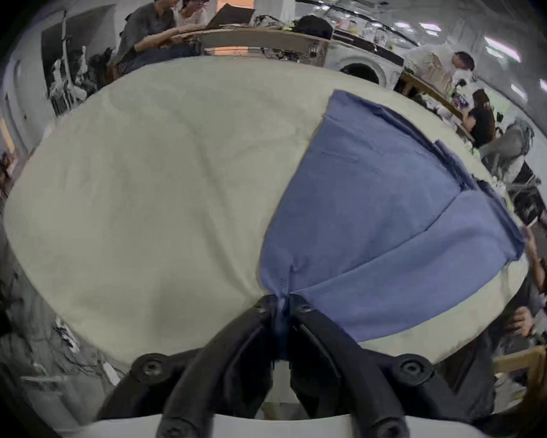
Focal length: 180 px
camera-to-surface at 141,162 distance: 15.2 centimetres
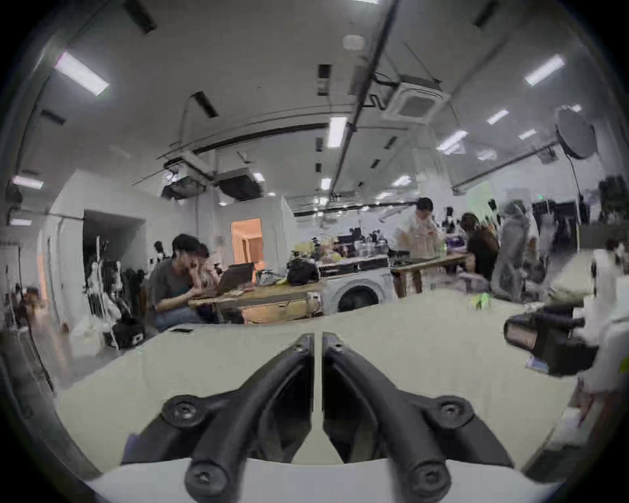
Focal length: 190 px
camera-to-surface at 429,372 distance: 40.6 centimetres
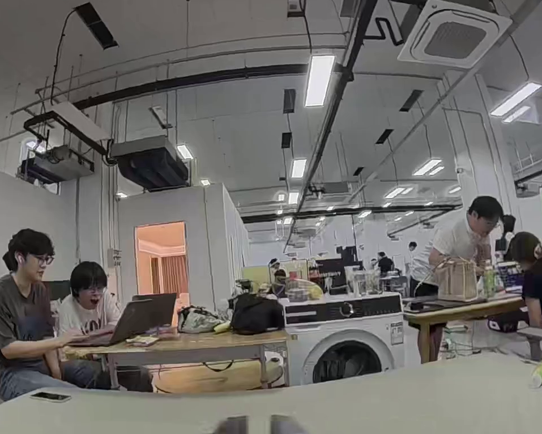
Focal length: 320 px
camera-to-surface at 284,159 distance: 902.3 centimetres
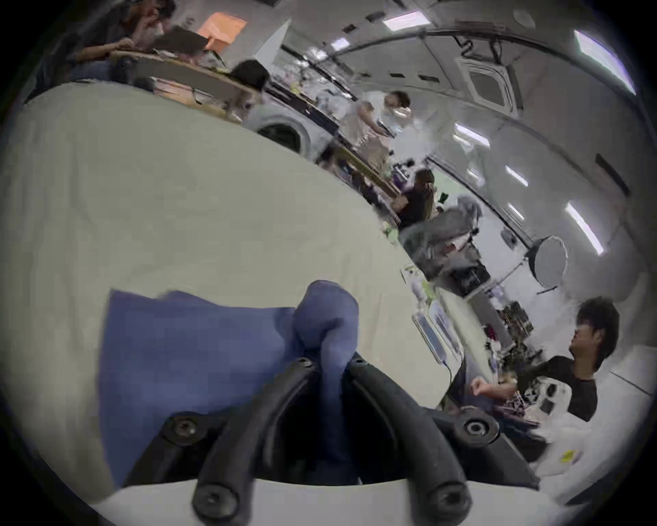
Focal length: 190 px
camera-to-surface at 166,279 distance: 14.3 centimetres
